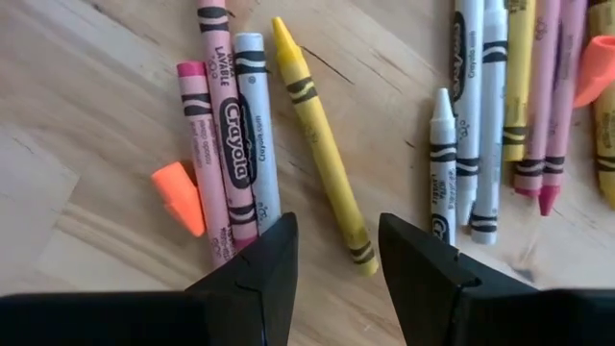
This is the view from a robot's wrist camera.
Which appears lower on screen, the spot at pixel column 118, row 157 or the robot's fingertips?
the robot's fingertips
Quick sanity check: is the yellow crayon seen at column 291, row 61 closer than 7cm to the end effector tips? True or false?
true
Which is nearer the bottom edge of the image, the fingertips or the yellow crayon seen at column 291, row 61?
the fingertips
